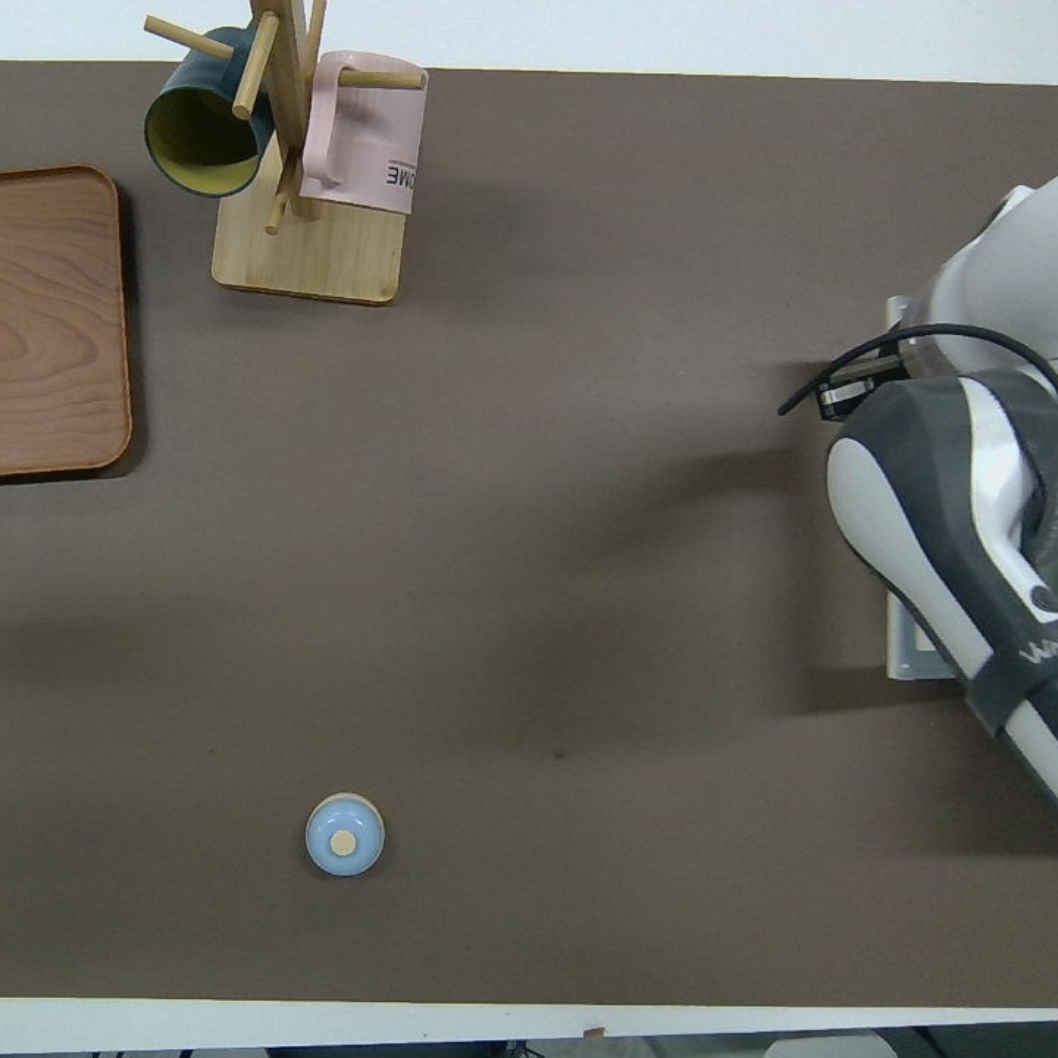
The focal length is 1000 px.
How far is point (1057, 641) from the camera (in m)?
0.408
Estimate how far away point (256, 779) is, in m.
0.838
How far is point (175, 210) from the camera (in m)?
0.880
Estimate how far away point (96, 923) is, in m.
0.820
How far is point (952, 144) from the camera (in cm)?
88.4
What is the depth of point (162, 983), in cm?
81.6
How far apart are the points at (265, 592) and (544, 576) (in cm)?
23.7
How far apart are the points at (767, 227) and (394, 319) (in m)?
0.338
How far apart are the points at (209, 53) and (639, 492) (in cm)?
47.7
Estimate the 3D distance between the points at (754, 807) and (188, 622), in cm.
49.9
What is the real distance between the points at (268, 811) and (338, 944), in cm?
12.0
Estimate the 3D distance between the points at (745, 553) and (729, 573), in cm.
2.2
